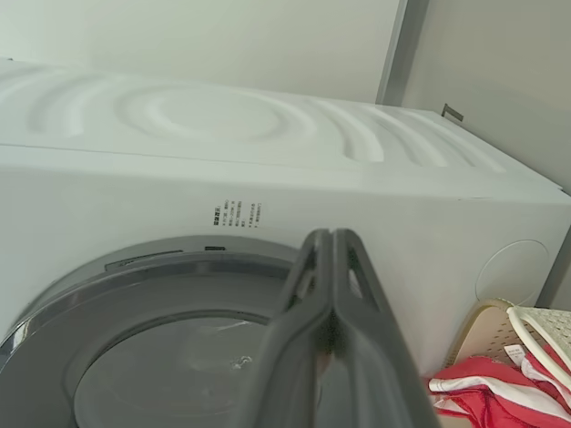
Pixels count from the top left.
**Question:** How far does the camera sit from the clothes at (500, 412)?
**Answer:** Roughly 47.8cm.

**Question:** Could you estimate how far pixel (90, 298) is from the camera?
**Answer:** It's roughly 42.3cm from the lens.

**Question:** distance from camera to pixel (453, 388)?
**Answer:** About 52.3cm from the camera.

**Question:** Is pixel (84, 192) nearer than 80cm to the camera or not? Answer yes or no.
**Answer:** Yes

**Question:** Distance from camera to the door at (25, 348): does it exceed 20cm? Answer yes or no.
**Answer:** Yes

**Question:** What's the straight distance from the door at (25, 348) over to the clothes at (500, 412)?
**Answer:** I get 50.1cm.

